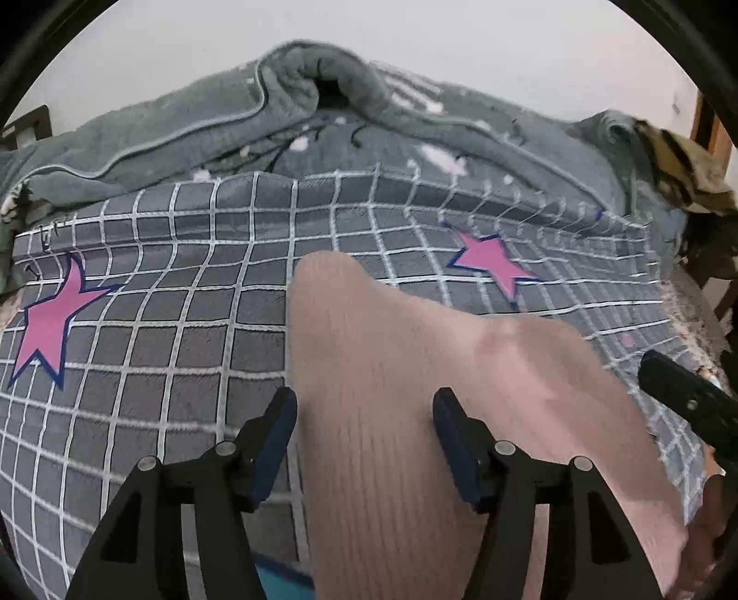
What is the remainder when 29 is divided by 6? The remainder is five
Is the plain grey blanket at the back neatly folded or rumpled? It is rumpled.
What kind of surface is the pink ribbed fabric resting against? It is against a dark grey cloth with a pale grid pattern and pink stars.
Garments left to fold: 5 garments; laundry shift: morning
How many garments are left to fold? There are 5 garments left to fold.
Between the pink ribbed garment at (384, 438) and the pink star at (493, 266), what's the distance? 232 mm.
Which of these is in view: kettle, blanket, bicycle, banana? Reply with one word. Blanket
